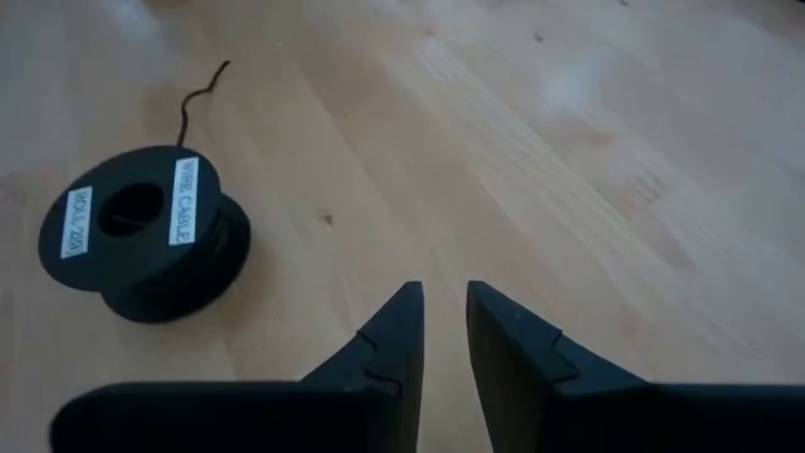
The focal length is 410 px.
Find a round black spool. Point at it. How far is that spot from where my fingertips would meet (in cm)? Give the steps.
Where the fingertips would meet: at (446, 297), depth ~ 10.9 cm
Round black spool: at (157, 278), depth ~ 14.4 cm
Forward = object depth - fingertip depth = 14.4 - 10.9 = 3.5 cm
Right of the fingertips ~ -9.9 cm
Down from the fingertips ~ -0.1 cm
Straight-line distance = sqrt(forward**2 + right**2 + down**2) = sqrt(3.5**2 + (-9.9)**2 + (-0.1)**2) = 10.5 cm
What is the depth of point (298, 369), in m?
0.156
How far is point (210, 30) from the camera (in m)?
0.280
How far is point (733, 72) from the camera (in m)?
0.232
